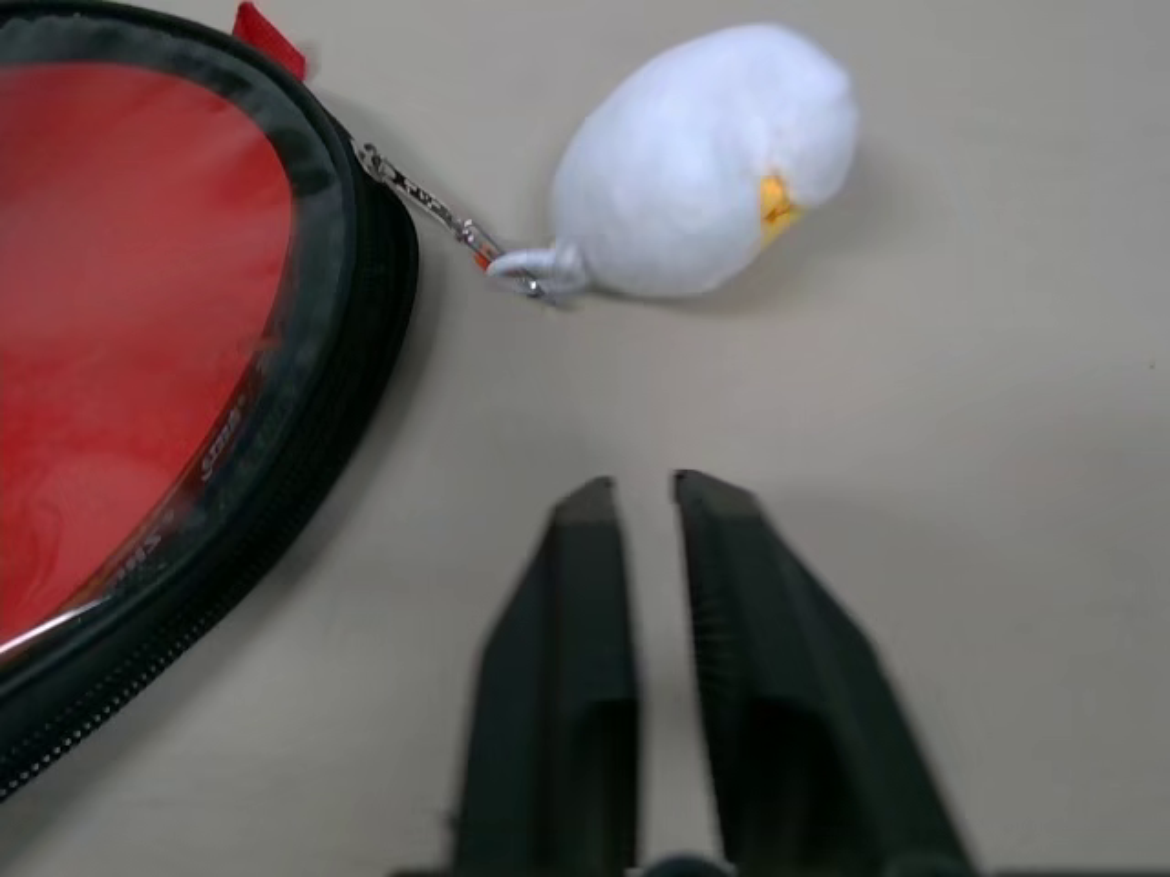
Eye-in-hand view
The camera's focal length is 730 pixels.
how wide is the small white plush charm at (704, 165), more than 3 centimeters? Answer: Yes.
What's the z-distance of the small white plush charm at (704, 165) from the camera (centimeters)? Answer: Approx. 13.3 centimeters.
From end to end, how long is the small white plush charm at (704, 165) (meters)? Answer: Approx. 0.073 meters.
